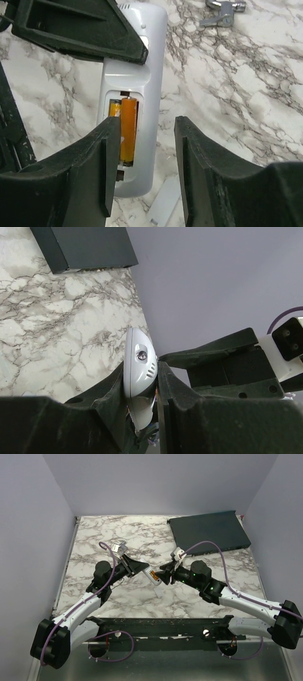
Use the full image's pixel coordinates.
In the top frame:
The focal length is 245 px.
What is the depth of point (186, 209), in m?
0.101
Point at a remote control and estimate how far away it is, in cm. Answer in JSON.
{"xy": [133, 96], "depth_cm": 16.9}
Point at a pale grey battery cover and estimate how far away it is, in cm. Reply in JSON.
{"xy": [165, 202], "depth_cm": 32.7}
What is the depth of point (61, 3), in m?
0.171
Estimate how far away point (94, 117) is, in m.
0.409
